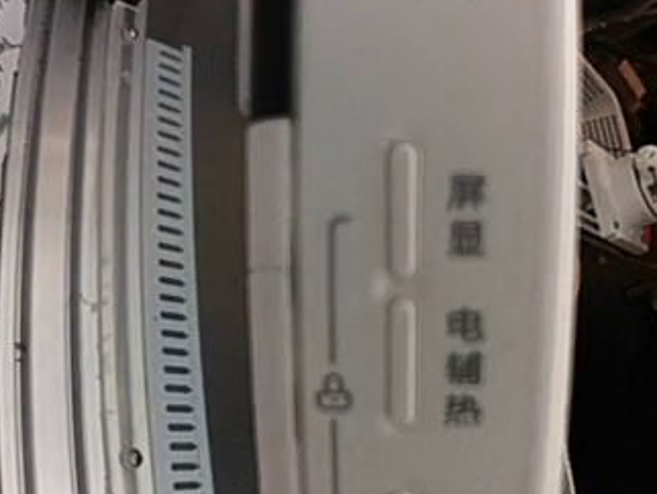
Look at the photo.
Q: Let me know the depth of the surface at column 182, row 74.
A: About 18.8 in.
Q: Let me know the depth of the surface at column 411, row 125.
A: About 1.9 in.
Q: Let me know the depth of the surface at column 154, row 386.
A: About 15.0 in.
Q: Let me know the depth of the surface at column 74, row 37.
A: About 16.4 in.
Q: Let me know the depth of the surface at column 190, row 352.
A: About 16.1 in.
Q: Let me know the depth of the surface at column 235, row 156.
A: About 19.3 in.
